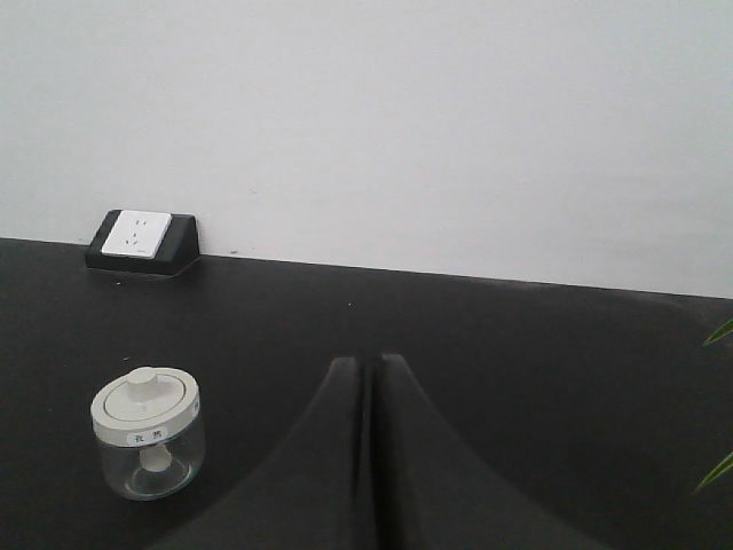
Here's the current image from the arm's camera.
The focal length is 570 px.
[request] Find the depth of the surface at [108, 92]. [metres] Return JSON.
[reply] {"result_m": 0.852}
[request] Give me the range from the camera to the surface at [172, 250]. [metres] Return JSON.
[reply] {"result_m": 0.858}
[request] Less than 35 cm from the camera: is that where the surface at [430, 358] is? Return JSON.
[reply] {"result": false}
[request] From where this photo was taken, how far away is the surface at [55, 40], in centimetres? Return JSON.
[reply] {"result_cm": 83.7}
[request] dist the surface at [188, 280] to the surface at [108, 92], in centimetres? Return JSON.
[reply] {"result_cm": 30.8}
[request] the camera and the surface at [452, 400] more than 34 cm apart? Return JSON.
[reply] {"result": true}
